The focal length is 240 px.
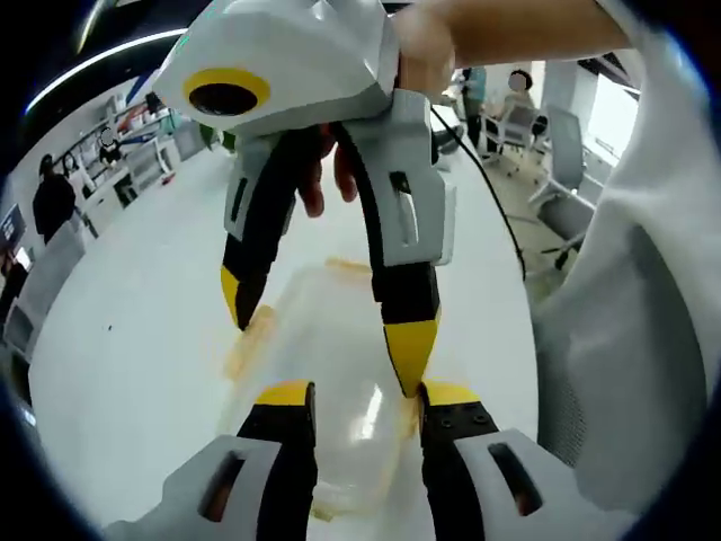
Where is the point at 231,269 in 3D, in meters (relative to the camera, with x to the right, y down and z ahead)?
(-0.080, -0.001, 0.125)

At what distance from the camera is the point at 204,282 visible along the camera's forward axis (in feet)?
0.907

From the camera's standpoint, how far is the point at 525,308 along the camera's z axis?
0.240m

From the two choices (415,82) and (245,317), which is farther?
(245,317)

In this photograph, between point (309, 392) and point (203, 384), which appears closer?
point (309, 392)

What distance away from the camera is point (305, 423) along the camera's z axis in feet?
0.235

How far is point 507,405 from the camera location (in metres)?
0.169

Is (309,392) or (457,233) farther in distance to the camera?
(457,233)

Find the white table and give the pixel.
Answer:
[135, 337]

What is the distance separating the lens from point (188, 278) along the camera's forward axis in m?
0.280

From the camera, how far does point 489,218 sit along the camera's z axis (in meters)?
0.364

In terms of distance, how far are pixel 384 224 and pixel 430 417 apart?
0.238 ft

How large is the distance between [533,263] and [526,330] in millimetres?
1383

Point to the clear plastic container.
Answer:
(337, 337)

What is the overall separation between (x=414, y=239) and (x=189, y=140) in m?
2.849

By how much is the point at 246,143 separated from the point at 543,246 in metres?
1.863

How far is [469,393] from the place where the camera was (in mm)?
84

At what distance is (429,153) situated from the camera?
76 mm

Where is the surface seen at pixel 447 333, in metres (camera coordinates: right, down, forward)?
(0.082, 0.062, 0.227)
